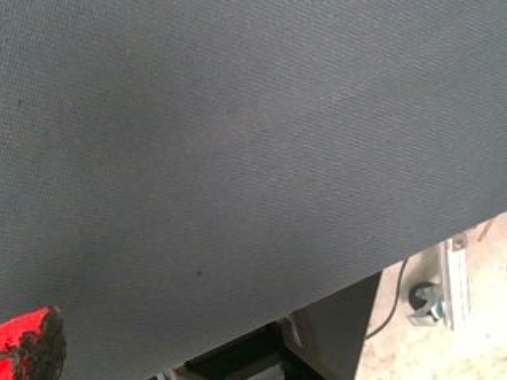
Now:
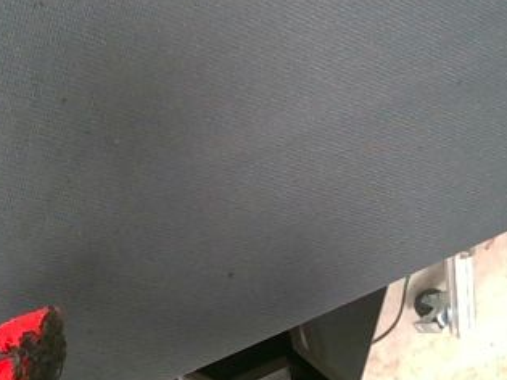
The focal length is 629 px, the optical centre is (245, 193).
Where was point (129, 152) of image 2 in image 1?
[89, 152]
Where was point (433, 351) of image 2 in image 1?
[428, 345]
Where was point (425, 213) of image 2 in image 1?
[396, 207]
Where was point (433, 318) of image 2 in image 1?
[428, 311]
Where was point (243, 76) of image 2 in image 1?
[204, 73]
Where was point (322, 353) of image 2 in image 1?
[316, 349]
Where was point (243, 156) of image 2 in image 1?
[207, 154]
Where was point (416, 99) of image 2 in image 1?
[381, 92]
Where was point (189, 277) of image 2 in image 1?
[156, 277]
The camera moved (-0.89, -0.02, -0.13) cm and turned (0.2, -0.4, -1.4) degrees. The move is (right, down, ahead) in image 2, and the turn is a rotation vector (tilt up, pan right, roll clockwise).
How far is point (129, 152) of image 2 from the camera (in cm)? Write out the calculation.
Same point in image 1: (89, 152)
Lens distortion: small
Without the rotation = (89, 152) rotated by (-0.2, 0.4, 1.4) degrees = (95, 151)
Disparity in x = 95 - 129 = -34 px
Pixels from centre = 95 - 245 = -150 px
Depth = (focal length * move right - pixels from centre * move ahead) / disparity = (629 * (-0.89) - (-150) * (-0.13)) / (-34) = (-559.81 - 19.5) / (-34) = -579.31 / (-34) = 17.0 cm
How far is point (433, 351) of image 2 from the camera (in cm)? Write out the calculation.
Same point in image 1: (428, 345)
Lens distortion: small
Without the rotation = (428, 345) rotated by (-0.2, 0.4, 1.4) degrees = (429, 352)
Disparity in x = 429 - 433 = -4 px, too small to triangulate
Estimated depth ≈ 141.5 cm
